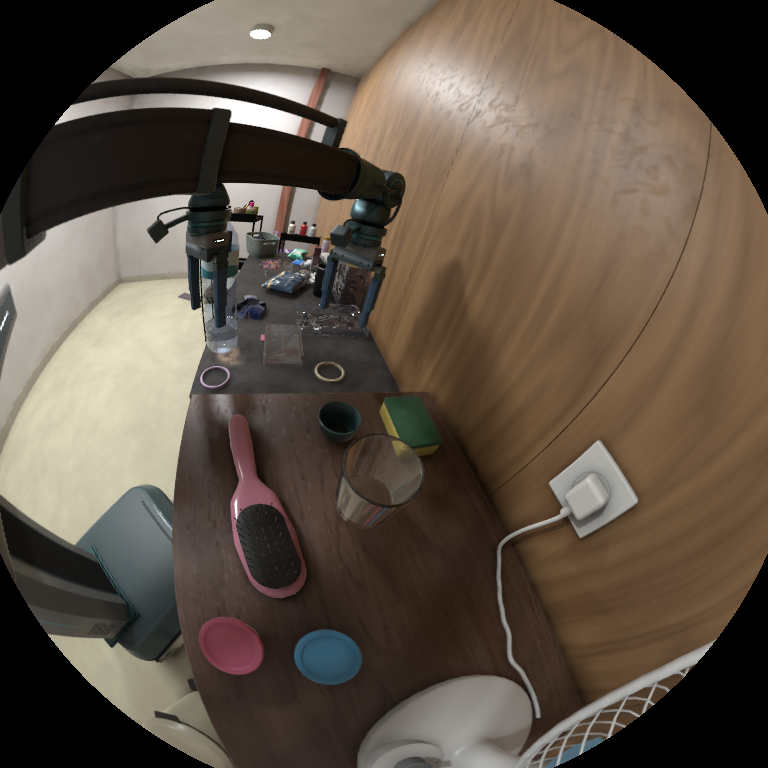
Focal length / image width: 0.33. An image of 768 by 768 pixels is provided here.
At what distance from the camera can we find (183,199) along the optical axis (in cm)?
148.8

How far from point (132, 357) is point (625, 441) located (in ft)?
7.256

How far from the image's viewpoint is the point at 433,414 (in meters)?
0.441

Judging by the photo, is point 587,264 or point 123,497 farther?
point 123,497

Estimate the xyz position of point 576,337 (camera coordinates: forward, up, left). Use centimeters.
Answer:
(22.1, 5.2, -21.4)

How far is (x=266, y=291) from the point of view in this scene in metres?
0.780

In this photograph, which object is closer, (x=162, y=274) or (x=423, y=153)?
(x=423, y=153)

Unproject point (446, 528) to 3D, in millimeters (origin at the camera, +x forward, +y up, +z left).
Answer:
(283, -186, -81)

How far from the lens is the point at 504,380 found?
32.2cm

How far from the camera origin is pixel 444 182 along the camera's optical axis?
40.3cm

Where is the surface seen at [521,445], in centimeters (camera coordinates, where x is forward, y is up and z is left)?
(29.2, -8.1, -18.1)

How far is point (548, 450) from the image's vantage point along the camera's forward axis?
253 mm

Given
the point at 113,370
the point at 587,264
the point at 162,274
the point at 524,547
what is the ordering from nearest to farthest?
the point at 587,264, the point at 524,547, the point at 113,370, the point at 162,274

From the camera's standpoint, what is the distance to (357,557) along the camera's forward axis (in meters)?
0.229

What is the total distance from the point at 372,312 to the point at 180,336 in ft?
5.342

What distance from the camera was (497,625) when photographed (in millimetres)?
184

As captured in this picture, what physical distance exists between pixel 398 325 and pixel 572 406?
0.445m

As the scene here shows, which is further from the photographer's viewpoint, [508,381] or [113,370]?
[113,370]

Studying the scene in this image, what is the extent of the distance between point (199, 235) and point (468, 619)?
0.594 metres

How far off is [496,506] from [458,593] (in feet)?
0.479

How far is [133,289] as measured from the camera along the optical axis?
1.653 metres

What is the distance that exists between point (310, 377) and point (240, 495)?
339 mm

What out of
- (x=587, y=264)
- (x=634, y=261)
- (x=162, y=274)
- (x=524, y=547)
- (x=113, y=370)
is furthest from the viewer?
(x=162, y=274)
